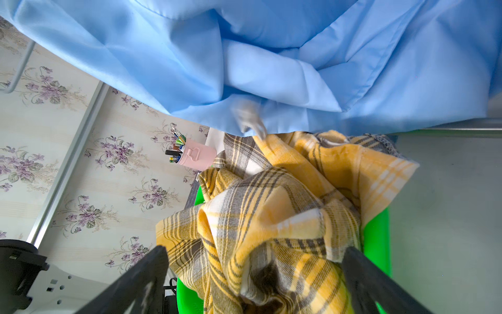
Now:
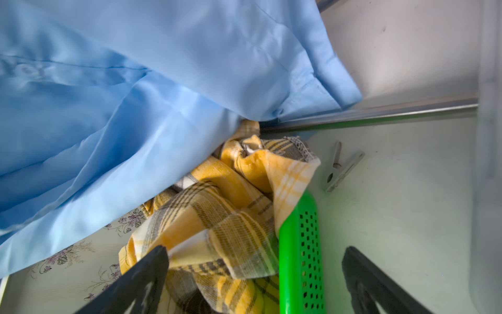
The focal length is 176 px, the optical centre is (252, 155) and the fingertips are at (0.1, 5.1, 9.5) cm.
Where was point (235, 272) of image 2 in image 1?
[333, 253]
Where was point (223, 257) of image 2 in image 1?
[326, 236]
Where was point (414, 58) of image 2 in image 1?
out of view
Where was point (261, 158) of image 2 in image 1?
[348, 151]
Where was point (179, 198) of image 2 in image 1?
[259, 179]
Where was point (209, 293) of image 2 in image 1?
[287, 271]
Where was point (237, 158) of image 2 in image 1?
[313, 149]
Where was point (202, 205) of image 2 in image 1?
[291, 188]
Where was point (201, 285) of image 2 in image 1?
[281, 262]
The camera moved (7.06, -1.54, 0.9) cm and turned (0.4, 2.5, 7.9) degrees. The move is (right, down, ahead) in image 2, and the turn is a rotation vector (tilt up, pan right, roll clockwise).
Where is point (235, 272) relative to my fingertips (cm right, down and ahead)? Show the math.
Match in image 1: (333, 253)
Lens distortion: small
Without the rotation = (333, 253) rotated by (-0.4, -2.5, -7.9) degrees = (337, 241)
Parallax in x = 337 - 235 = 102 px
Pixels from centre = 337 - 252 = 85 px
Depth = (focal length * move right - pixels from centre * move ahead) / parallax = (176 * 7.06 - 85 * 0.9) / 102 = (1242.56 - 76.5) / 102 = 1166.06 / 102 = 11.4 cm
Right of the camera ~ -1.1 cm
Down from the camera ~ 7.0 cm
From the fingertips = (right, down, depth) - fingertips = (-1.1, 7.0, 11.4) - (0.1, 5.1, 9.5) = (-1.2, 1.9, 1.9) cm
Would the fingertips close on that exact spot? no
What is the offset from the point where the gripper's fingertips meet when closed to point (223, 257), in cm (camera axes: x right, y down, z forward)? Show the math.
Match in image 1: (326, 236)
Lens distortion: small
Without the rotation = (326, 236) rotated by (-0.4, -2.5, -7.9) degrees = (328, 226)
Parallax in x = 328 - 223 = 105 px
Pixels from centre = 328 - 252 = 76 px
Depth = (focal length * move right - pixels from centre * move ahead) / parallax = (176 * 7.06 - 76 * 0.9) / 105 = (1242.56 - 68.4) / 105 = 1174.16 / 105 = 11.2 cm
Right of the camera ~ -1.9 cm
Down from the camera ~ 6.1 cm
From the fingertips = (right, down, depth) - fingertips = (-1.9, 6.1, 11.2) - (0.1, 5.1, 9.5) = (-2.0, 1.0, 1.7) cm
Would the fingertips close on that exact spot? maybe
